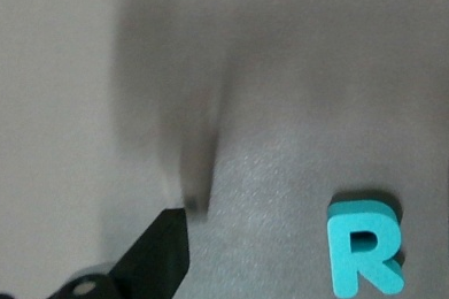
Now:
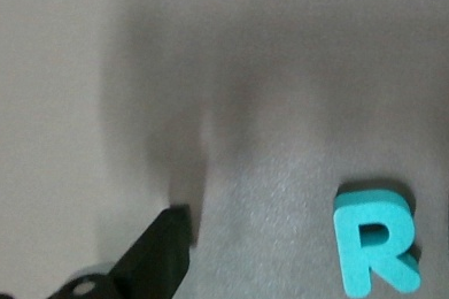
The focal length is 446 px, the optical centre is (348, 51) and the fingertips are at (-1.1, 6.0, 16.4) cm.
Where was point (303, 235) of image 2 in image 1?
[297, 239]
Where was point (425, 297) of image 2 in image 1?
[406, 298]
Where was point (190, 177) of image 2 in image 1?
[190, 175]
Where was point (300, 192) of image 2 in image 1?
[296, 200]
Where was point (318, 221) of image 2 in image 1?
[312, 226]
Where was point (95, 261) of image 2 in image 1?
[97, 260]
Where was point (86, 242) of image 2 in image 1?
[89, 239]
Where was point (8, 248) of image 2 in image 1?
[11, 244]
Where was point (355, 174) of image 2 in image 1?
[349, 184]
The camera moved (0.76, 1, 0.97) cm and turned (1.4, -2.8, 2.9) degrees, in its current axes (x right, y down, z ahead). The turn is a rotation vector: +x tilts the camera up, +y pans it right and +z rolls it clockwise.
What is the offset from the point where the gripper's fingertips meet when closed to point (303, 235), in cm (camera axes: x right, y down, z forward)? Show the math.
Same point in image 1: (297, 239)
Lens distortion: small
Corrected for the turn = (297, 239) rotated by (-1.4, 2.8, -2.9) degrees = (328, 253)
Parallax in x = 328 - 303 = 25 px
Pixels from centre = 328 - 348 = -20 px
Depth = (focal length * move right - pixels from centre * move ahead) / parallax = (446 * 0.76 - (-20) * 0.97) / 25 = (338.96 - (-19.4)) / 25 = 358.36 / 25 = 14.3 cm
Right of the camera = (x - centre x) * depth / focal length = (303 - 348) * 14.3 / 446 = -1.4 cm
Down from the camera = (y - centre y) * depth / focal length = (235 - 51) * 14.3 / 446 = 5.9 cm
From the fingertips = (right, down, depth) - fingertips = (-1.4, 5.9, 14.3) - (-1.1, 6.0, 16.4) = (-0.3, -0.1, -2.1) cm
Is that point where the fingertips would close? yes
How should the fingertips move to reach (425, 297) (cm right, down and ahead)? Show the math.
Same point in image 1: (406, 298)
Lens distortion: small
Corrected for the turn = (406, 298) rotated by (-1.4, 2.8, -2.9) degrees = (442, 311)
Parallax in x = 442 - 425 = 17 px
Pixels from centre = 442 - 348 = 94 px
Depth = (focal length * move right - pixels from centre * move ahead) / parallax = (446 * 0.76 - 94 * 0.97) / 17 = (338.96 - 91.18) / 17 = 247.78 / 17 = 14.6 cm
Right of the camera = (x - centre x) * depth / focal length = (425 - 348) * 14.6 / 446 = 2.5 cm
Down from the camera = (y - centre y) * depth / focal length = (297 - 51) * 14.6 / 446 = 8.1 cm
From the fingertips = (right, down, depth) - fingertips = (2.5, 8.1, 14.6) - (-1.1, 6.0, 16.4) = (3.6, 2.1, -1.8) cm
Is that point where the fingertips would close? no
